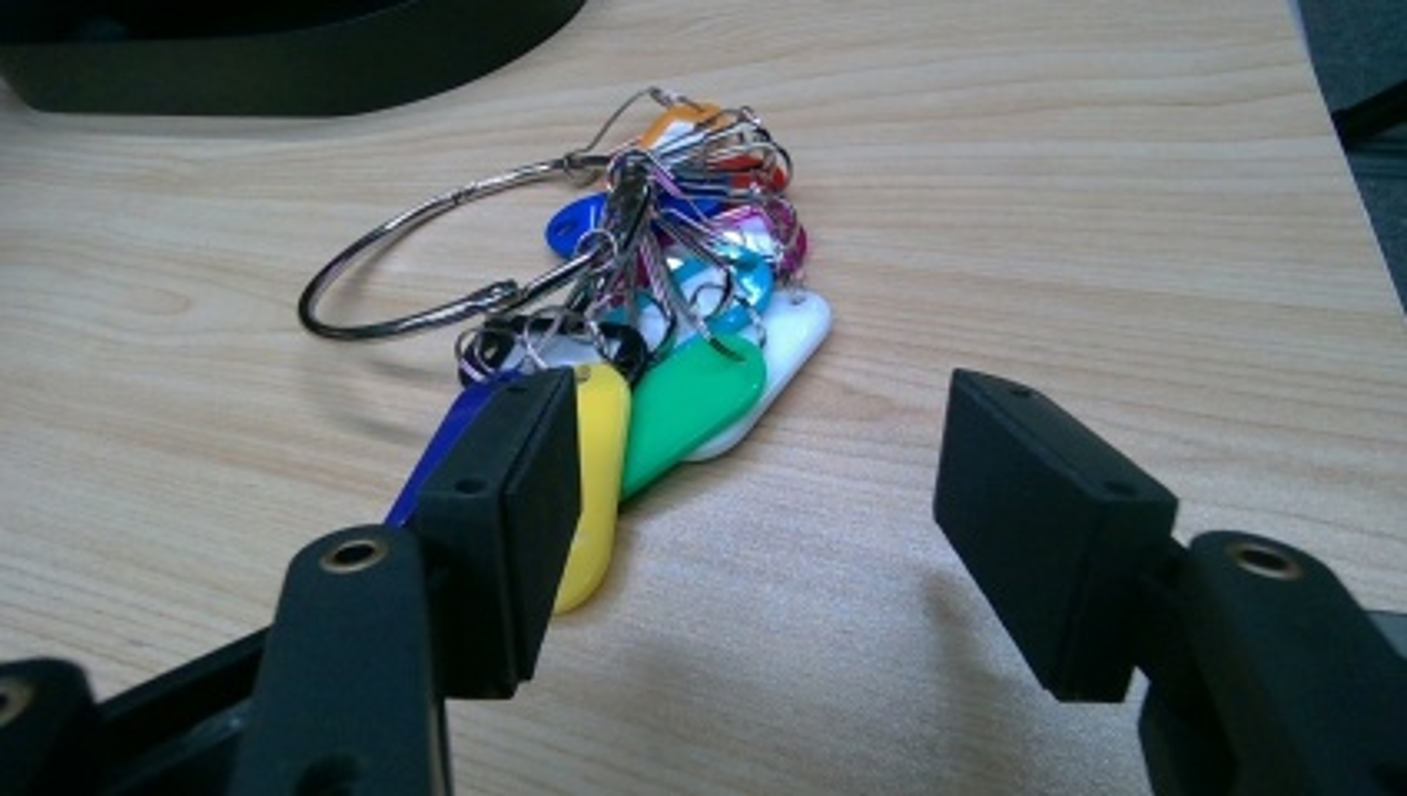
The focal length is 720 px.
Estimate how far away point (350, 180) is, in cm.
22.6
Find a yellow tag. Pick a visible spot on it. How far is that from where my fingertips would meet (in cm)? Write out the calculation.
Where the fingertips would meet: at (759, 439), depth: about 11.2 cm
Yellow tag: at (602, 389), depth: about 13.4 cm
Ahead = object depth - fingertip depth = 13.4 - 11.2 = 2.2 cm
Right of the fingertips: about -2.7 cm
Down from the fingertips: about -0.8 cm
Distance = sqrt(ahead^2 + right^2 + down^2) = sqrt(2.2^2 + (-2.7)^2 + (-0.8)^2) = 3.6 cm
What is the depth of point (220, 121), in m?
0.272
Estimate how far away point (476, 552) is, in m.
0.069
